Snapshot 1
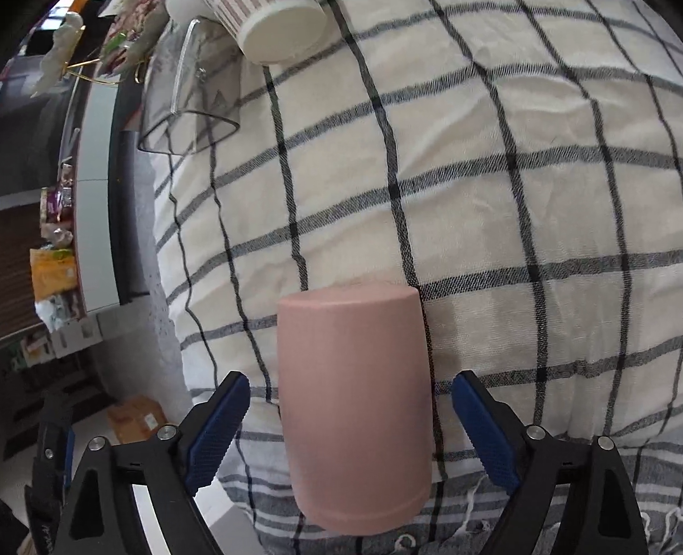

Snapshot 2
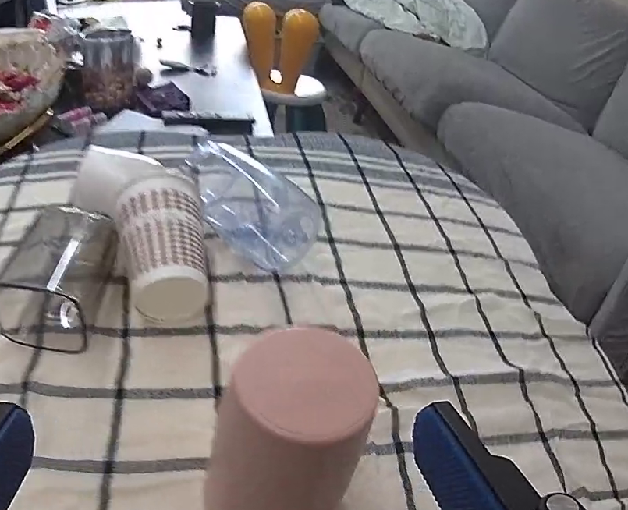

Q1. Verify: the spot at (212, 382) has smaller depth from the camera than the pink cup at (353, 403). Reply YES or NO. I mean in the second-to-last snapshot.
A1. NO

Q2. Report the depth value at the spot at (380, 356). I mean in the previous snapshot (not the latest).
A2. Roughly 9.8 centimetres from the viewpoint.

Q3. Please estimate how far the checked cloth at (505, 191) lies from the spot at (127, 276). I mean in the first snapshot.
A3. That's roughly 183.6 centimetres.

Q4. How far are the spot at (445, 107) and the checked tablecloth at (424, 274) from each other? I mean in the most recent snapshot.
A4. 95.8 centimetres or so.

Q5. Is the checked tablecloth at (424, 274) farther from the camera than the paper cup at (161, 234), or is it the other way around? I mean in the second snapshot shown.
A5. The checked tablecloth, by depth.

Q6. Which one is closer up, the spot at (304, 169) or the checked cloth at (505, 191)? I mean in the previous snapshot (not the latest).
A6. The nearer one is the checked cloth at (505, 191).

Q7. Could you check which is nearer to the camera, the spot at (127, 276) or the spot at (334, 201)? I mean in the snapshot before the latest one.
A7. The spot at (334, 201), by the look of it.

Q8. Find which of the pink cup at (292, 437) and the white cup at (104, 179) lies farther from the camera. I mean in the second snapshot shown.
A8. The white cup is the farther one.

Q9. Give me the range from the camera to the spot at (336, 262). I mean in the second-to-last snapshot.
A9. I'd estimate 14.7 centimetres.

